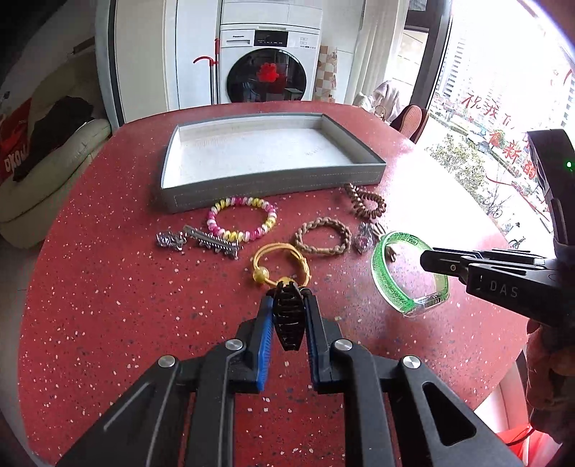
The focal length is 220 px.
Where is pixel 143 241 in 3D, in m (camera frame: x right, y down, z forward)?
(-0.154, -0.005, 0.198)

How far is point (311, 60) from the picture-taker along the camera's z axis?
1.011 m

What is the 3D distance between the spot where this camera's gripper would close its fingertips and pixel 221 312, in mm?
66

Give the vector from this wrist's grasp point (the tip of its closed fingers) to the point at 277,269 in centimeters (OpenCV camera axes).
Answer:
(-1.1, -1.3, 6.4)

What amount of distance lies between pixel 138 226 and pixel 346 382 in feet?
0.827

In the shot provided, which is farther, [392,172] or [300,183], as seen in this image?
[392,172]

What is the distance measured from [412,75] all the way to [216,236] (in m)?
1.667

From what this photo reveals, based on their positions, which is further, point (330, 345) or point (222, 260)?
point (222, 260)

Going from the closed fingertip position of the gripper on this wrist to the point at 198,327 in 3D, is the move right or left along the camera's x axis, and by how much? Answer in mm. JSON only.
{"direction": "left", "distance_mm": 70}

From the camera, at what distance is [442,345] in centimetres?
15.6

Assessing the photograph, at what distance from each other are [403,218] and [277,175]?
0.169m

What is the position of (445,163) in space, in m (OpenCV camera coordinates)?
(3.274, -1.731, 3.604)

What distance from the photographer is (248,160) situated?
0.981 ft

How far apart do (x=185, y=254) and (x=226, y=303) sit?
0.066 m

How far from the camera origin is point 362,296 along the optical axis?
0.605 ft

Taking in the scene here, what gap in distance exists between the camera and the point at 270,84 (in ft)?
3.582

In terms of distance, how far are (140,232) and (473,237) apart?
454 mm

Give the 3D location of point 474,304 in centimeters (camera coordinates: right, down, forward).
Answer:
(21.5, 6.9, 18.6)

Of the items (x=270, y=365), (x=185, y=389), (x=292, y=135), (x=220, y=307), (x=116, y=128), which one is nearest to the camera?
(x=185, y=389)

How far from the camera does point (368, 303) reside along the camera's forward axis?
0.181 metres

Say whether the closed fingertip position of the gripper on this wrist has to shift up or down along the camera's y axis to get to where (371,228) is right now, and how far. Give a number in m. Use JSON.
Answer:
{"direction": "up", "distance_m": 0.054}

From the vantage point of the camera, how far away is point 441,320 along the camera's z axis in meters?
0.172

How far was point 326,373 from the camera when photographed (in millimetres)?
65

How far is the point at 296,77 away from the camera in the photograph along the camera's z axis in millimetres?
1083

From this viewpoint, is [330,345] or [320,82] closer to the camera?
[330,345]

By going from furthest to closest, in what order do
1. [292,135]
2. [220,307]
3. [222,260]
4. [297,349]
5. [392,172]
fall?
[292,135], [392,172], [222,260], [220,307], [297,349]

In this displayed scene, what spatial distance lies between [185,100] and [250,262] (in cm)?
139.4
